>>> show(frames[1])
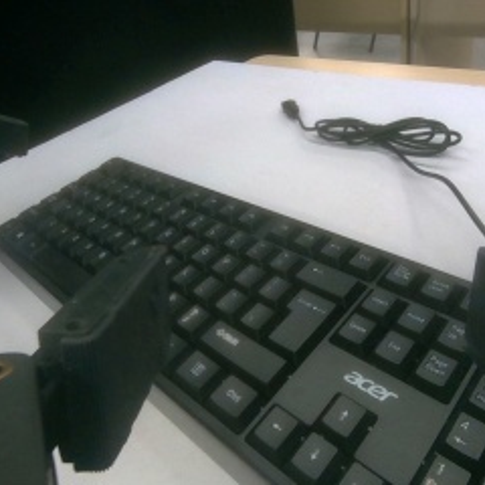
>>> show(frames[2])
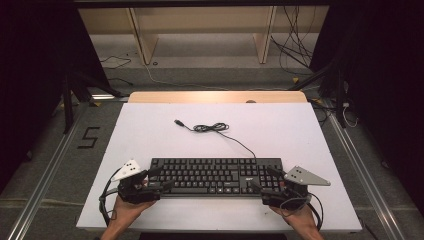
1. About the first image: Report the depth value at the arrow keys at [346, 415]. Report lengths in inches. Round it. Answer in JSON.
{"result_in": 7}
